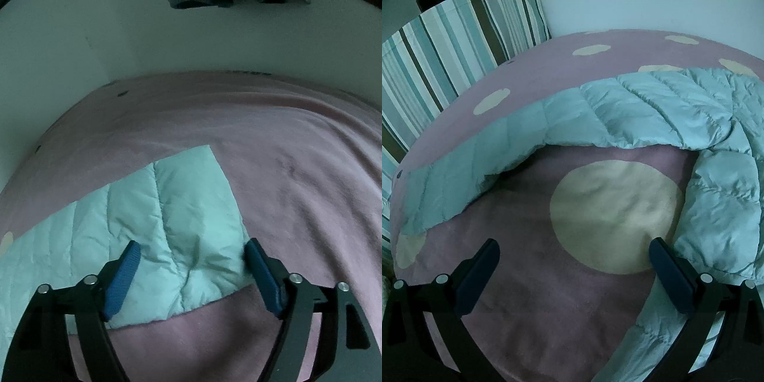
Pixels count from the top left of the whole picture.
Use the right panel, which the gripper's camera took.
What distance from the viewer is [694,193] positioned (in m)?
0.102

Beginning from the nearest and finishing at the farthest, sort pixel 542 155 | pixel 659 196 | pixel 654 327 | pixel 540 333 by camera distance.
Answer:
pixel 654 327 → pixel 540 333 → pixel 659 196 → pixel 542 155

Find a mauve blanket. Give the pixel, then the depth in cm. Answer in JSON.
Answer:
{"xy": [516, 294], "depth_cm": 10.9}

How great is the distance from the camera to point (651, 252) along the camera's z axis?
9.7 cm

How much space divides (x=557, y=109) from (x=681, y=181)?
0.490 feet

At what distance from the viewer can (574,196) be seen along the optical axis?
140mm

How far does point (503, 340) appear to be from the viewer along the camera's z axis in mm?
91

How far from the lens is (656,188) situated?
124 millimetres

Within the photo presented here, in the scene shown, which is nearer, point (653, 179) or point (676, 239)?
point (676, 239)

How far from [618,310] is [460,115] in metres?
0.470

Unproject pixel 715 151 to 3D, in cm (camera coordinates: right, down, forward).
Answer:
(11.4, -3.2, 11.0)

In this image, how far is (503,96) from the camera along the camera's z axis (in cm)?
31.2

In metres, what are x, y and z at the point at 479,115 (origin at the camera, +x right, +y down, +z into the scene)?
(-0.184, -0.149, 0.301)

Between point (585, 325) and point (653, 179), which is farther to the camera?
point (653, 179)

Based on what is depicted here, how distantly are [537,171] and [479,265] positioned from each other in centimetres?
10.4

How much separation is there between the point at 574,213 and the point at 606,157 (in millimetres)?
56

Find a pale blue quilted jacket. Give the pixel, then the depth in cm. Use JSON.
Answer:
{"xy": [722, 182], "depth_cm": 9.3}

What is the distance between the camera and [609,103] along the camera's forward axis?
169mm

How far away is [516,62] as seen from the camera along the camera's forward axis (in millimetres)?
487
